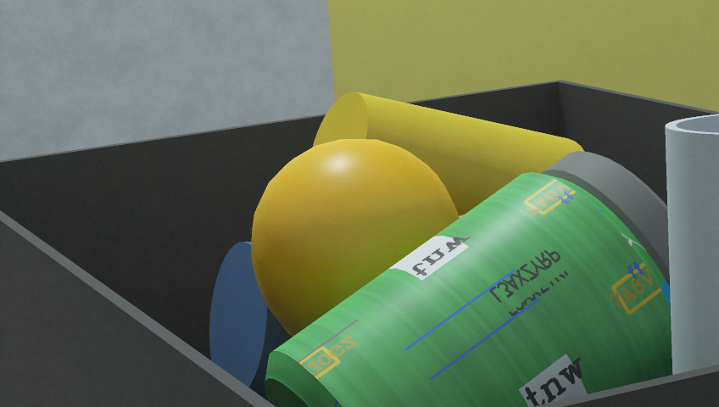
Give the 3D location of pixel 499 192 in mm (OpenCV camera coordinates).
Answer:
(45, -4, 567)

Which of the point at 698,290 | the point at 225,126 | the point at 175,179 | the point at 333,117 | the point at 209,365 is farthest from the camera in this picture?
the point at 225,126

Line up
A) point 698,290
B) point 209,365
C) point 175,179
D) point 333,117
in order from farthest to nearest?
point 175,179 → point 333,117 → point 698,290 → point 209,365

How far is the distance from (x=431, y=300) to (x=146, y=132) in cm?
273.8

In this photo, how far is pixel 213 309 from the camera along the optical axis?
71.0 centimetres

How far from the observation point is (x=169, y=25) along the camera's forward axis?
3185 millimetres

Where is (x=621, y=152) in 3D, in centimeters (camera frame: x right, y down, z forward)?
(11.8, -2.3, 80.0)

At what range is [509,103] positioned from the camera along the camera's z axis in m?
0.83

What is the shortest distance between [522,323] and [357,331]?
0.05 meters

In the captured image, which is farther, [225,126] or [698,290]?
[225,126]

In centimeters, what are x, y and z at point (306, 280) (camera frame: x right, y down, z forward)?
(-1.8, 2.6, 60.4)

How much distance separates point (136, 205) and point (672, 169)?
0.33 m

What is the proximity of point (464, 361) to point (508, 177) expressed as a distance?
191 mm

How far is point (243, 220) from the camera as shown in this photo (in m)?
0.78

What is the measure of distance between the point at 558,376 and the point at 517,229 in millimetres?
48

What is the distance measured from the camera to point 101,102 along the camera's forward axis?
10.576ft

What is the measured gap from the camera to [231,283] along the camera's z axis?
2.278 feet

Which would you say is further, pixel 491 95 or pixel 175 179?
pixel 491 95

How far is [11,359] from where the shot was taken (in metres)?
0.64

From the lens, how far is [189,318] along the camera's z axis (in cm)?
78.1

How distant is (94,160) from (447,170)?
0.522 ft

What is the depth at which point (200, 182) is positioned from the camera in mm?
773
